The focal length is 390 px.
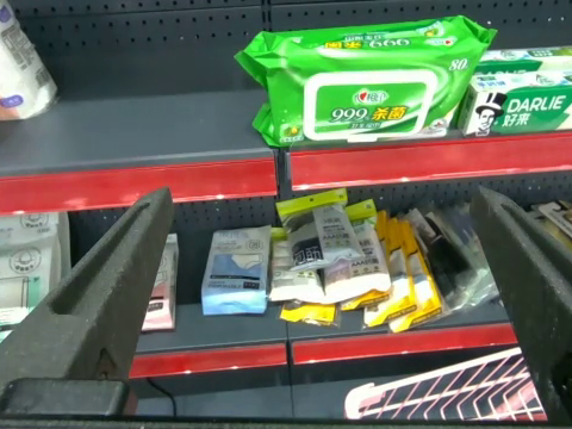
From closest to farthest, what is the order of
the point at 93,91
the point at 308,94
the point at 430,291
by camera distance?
1. the point at 308,94
2. the point at 93,91
3. the point at 430,291

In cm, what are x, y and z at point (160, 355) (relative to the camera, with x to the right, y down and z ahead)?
(-22.2, 24.9, 68.4)

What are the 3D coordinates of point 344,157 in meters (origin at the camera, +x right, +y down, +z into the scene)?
(0.057, -0.055, 0.379)

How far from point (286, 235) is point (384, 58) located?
50.2 centimetres

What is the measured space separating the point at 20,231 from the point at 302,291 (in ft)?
1.79

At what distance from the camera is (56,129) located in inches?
16.84

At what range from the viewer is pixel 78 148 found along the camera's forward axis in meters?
0.40

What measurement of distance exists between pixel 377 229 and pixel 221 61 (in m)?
0.43

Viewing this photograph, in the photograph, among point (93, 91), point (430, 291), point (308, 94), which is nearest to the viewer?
point (308, 94)

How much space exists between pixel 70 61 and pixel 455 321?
2.404ft

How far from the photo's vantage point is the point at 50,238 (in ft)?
2.41

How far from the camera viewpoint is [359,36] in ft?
1.10

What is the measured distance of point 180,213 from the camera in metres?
0.81

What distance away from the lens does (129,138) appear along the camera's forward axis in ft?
1.33

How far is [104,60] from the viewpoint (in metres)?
0.56

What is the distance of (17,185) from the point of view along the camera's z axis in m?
0.38

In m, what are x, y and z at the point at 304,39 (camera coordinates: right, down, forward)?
(0.015, -0.148, 0.329)

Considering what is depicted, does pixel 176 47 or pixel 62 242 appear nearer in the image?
pixel 176 47

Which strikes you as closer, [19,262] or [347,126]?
[347,126]

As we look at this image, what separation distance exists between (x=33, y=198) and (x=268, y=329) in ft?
1.43

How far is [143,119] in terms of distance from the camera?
0.43 m

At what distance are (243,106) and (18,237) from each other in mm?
565

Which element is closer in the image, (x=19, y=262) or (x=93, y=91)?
(x=93, y=91)
